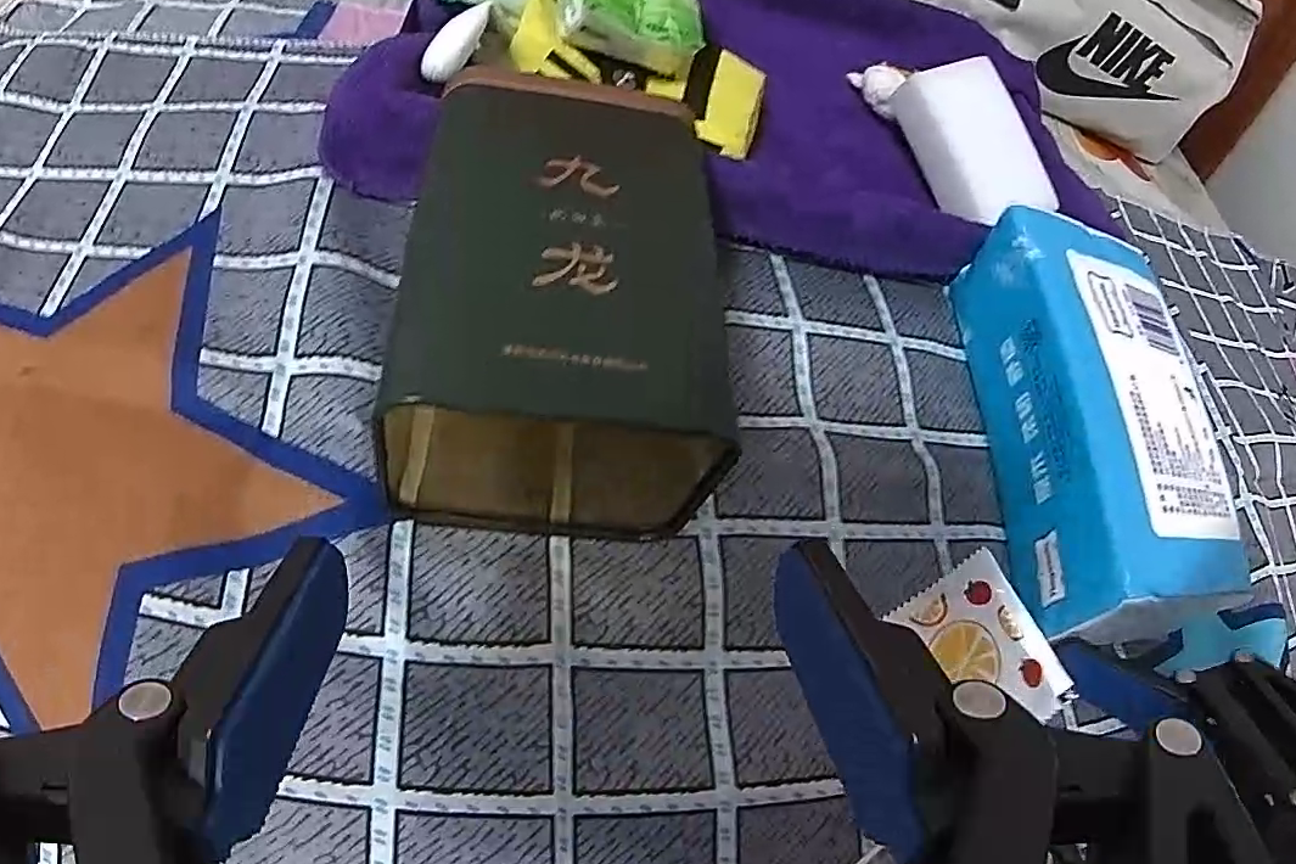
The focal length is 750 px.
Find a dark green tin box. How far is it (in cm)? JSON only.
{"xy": [560, 291], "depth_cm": 16.7}
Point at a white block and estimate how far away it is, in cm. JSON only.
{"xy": [975, 133], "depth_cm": 28.1}
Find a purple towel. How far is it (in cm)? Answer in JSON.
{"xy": [817, 96], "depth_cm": 34.9}
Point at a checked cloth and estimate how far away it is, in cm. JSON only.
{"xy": [573, 729], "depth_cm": 17.0}
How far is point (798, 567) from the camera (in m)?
0.105
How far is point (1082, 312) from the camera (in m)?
0.216
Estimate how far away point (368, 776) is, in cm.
15.3
